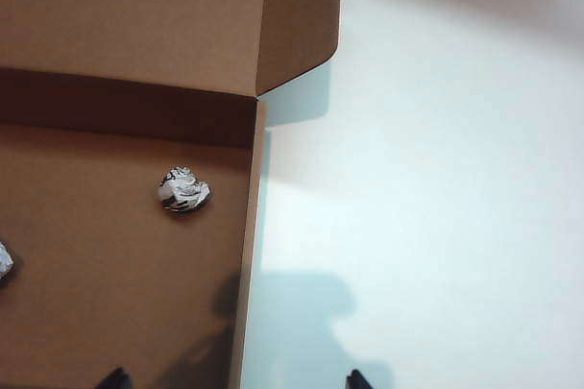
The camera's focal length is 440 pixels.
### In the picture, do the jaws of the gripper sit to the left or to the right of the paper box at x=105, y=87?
Right

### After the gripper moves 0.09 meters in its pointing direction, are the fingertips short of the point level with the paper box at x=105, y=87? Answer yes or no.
Yes

